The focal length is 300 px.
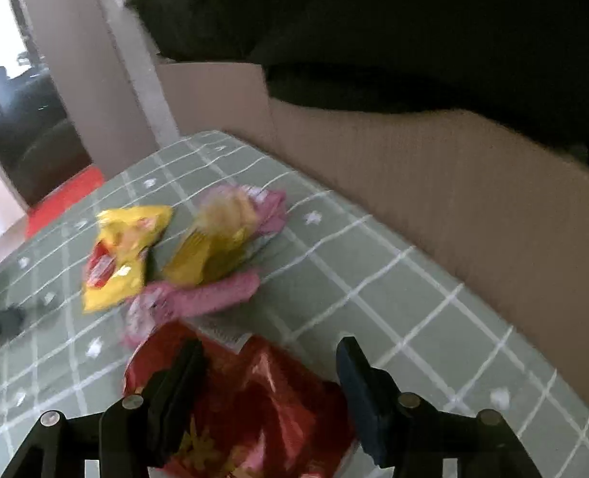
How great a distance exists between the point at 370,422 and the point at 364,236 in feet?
0.53

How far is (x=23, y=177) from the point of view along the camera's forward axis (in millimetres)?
1097

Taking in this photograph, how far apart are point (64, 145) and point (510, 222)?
177.6cm

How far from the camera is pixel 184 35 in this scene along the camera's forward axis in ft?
1.05

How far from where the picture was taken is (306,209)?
0.25m

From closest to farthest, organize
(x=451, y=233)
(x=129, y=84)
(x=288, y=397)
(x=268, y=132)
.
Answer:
1. (x=288, y=397)
2. (x=451, y=233)
3. (x=268, y=132)
4. (x=129, y=84)

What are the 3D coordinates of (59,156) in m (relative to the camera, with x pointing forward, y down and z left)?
(1.185, -0.495, 1.258)

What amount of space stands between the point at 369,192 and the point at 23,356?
33.6 centimetres

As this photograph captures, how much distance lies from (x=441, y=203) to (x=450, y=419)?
139 mm

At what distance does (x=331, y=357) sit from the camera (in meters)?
0.16

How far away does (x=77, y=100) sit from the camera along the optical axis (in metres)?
0.52

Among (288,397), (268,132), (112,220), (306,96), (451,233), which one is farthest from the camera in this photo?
(268,132)

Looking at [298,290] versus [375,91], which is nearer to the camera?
[375,91]

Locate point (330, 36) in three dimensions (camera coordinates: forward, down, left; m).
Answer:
(0.150, -0.125, -0.025)

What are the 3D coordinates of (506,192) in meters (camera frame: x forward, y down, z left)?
(0.127, -0.028, -0.114)

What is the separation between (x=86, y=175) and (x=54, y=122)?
0.48 m

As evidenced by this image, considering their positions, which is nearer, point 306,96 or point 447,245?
point 447,245

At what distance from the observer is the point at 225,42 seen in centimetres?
26.1

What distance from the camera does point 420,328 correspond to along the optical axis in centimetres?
16.1

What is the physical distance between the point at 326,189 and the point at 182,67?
373mm

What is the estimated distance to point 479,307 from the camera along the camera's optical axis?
0.16 meters

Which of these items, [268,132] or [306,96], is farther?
[268,132]

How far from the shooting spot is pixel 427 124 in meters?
0.15
